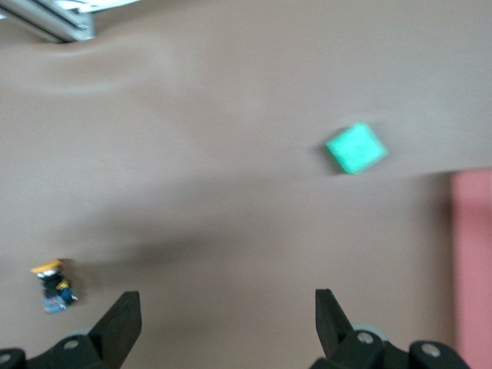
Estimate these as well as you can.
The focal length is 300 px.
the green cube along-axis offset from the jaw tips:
21 cm
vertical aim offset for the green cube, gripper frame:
Up 8 cm
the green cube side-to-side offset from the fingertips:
Right 15 cm
